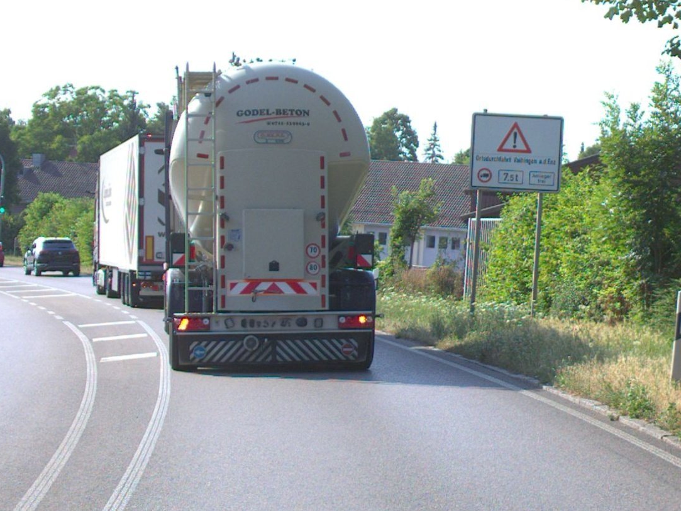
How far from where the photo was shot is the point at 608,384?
2141 cm

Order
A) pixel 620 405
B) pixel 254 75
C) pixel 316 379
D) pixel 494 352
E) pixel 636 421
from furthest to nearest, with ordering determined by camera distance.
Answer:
pixel 494 352
pixel 254 75
pixel 316 379
pixel 620 405
pixel 636 421

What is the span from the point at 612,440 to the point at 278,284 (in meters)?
9.21

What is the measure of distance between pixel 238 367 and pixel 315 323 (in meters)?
1.56

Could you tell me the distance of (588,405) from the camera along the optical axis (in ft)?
67.9

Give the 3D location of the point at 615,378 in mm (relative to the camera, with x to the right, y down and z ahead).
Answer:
(2711, 1207, 21164)

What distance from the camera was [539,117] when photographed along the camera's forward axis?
35.3 metres

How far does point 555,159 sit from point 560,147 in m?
0.21

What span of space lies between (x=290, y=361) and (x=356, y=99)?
328cm

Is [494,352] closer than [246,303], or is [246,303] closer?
[246,303]

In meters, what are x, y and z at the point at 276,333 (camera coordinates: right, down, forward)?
(-0.76, 0.92, 25.77)

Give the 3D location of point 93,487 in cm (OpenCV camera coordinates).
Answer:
(-156, 146, 1370)

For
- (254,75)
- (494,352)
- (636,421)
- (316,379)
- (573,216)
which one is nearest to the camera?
(636,421)

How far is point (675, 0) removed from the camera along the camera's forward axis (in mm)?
20502

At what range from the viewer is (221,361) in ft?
84.7

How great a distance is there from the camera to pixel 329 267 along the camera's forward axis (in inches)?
1020

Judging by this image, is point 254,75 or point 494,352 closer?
point 254,75

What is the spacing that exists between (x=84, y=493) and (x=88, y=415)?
6.34 meters

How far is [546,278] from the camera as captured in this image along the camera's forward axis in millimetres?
42049

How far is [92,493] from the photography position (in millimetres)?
13320

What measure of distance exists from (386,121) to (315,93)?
3.24 feet

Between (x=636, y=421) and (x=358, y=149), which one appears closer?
(x=636, y=421)

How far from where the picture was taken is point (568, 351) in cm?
2488
